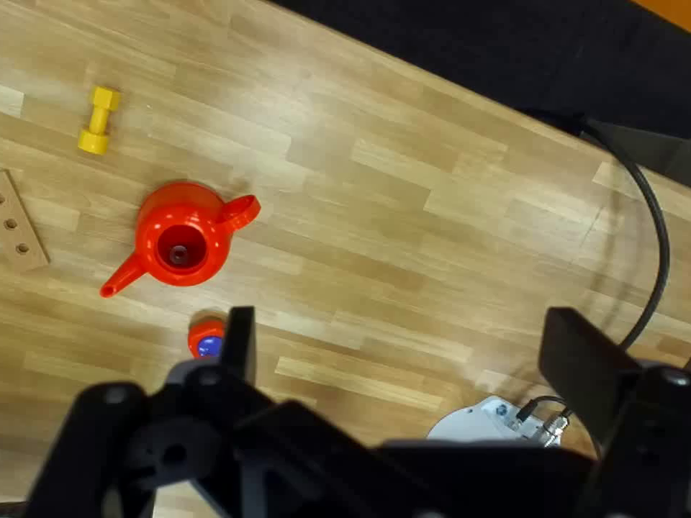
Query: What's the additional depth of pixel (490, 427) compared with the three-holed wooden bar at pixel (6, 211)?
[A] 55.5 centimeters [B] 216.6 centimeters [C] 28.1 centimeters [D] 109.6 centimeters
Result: [C] 28.1 centimeters
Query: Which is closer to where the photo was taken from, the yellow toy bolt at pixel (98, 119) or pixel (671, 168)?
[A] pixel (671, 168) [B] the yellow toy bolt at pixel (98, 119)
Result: [B] the yellow toy bolt at pixel (98, 119)
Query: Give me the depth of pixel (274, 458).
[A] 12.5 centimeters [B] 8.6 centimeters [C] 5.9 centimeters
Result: [B] 8.6 centimeters
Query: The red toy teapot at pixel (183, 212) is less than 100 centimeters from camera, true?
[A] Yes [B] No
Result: [A] Yes
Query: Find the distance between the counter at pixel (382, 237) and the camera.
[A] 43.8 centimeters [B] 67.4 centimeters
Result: [B] 67.4 centimeters
